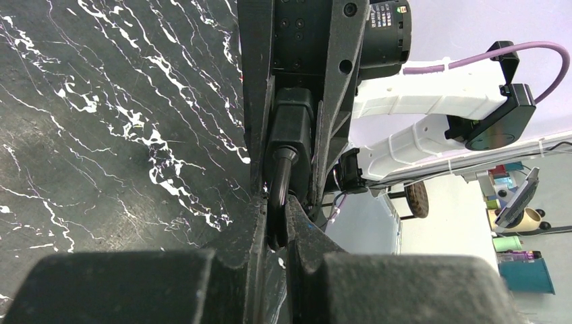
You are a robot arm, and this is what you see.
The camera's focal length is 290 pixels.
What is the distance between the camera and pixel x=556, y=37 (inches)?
23.6

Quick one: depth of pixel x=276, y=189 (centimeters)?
13.2

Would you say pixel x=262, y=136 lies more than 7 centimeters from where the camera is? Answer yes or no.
Yes

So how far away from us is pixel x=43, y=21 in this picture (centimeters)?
31.6

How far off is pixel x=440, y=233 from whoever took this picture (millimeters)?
2400

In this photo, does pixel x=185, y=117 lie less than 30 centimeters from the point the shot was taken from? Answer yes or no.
No

